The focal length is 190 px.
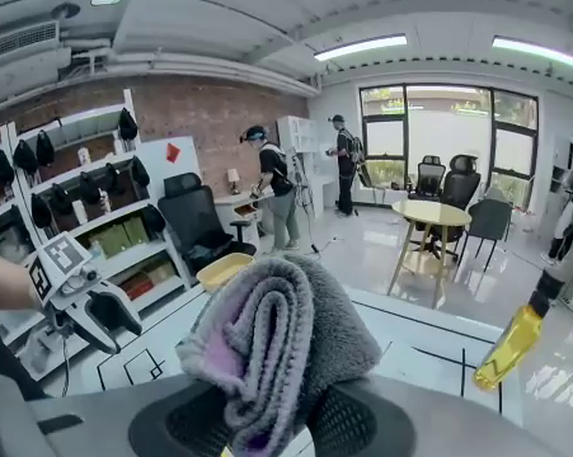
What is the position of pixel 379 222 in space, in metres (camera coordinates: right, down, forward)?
(1.614, -0.137, 3.258)

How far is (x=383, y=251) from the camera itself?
2.312 metres

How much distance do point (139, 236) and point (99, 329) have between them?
1.954 metres

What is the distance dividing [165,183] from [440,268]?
2.325m

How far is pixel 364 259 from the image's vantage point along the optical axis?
85.98 inches

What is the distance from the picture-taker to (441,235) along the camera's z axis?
1.696m

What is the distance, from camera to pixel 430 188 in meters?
3.206

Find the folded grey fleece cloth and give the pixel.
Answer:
(275, 334)

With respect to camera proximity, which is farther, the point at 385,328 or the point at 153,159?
the point at 153,159

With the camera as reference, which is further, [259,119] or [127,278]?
[259,119]

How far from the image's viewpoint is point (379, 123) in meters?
3.880

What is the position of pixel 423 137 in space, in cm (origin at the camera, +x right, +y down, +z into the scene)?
(275.1, -193.3, 343.9)

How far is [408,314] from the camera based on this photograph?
370mm

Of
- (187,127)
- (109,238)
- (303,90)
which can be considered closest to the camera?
(109,238)

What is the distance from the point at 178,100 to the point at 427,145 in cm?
438.0

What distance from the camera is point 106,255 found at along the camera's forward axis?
140.1 cm

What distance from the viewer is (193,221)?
165.1cm

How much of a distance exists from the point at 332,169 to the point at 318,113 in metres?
1.355
